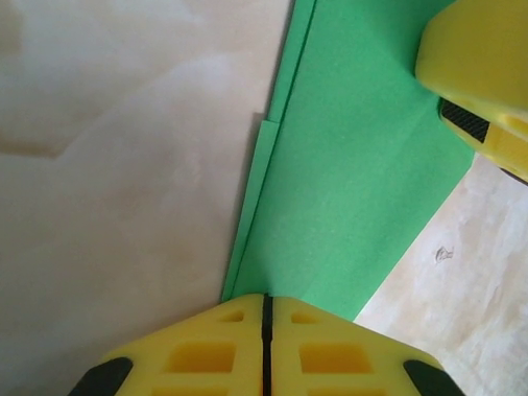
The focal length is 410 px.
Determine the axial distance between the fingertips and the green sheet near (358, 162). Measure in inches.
Roughly 0.9 in
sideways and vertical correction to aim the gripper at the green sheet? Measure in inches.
0.9 in to the right, then 1.1 in up
